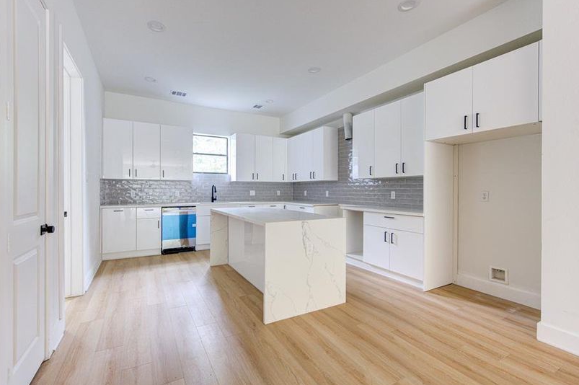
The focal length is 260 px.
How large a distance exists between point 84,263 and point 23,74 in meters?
2.18

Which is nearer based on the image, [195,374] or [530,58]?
[195,374]

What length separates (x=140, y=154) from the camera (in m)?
4.45

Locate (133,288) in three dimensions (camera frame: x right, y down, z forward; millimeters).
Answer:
(-1798, 1099, 2933)

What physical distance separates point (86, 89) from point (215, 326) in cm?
295

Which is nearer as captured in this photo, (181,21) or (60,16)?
(60,16)

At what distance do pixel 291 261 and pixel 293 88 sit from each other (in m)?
3.10

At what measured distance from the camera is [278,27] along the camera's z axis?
8.91 feet

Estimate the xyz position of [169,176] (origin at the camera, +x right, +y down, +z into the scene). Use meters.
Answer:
(-2.21, -0.29, 4.73)

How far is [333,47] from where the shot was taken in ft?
10.3

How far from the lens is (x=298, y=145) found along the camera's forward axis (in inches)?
227

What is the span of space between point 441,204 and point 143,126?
469 cm

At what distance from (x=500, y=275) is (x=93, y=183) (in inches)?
196

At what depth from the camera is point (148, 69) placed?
3.58m

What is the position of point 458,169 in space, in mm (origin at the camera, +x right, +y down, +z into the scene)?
(2051, -290, 3349)

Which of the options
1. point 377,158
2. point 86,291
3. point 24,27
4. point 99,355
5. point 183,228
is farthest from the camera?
point 183,228

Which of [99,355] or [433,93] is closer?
[99,355]

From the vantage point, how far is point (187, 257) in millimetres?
4371

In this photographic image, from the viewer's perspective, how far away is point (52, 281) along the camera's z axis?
1.74 meters

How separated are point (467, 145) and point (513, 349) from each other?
216cm

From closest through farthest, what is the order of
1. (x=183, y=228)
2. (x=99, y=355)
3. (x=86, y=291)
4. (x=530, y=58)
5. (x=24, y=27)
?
(x=24, y=27), (x=99, y=355), (x=530, y=58), (x=86, y=291), (x=183, y=228)

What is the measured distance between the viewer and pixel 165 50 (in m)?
3.10

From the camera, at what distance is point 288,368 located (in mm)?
1697
